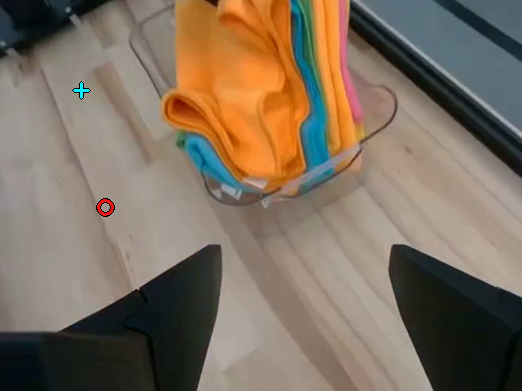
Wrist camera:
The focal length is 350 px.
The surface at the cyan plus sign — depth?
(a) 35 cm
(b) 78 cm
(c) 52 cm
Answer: c
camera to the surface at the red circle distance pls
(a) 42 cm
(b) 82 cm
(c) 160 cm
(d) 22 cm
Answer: a
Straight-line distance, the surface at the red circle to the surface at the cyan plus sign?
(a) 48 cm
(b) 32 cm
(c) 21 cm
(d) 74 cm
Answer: c
